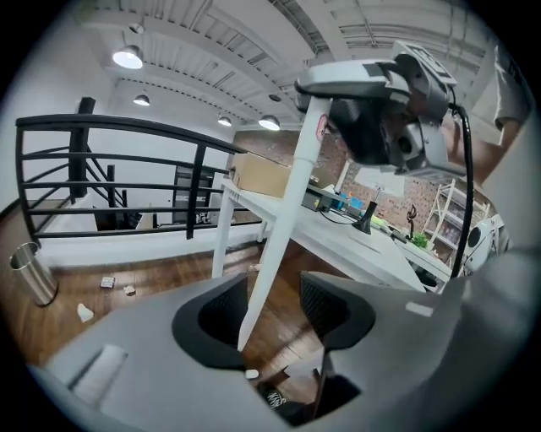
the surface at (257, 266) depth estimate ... 110.1 cm
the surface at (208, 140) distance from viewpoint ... 79.5 cm
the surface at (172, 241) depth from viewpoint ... 91.1 cm
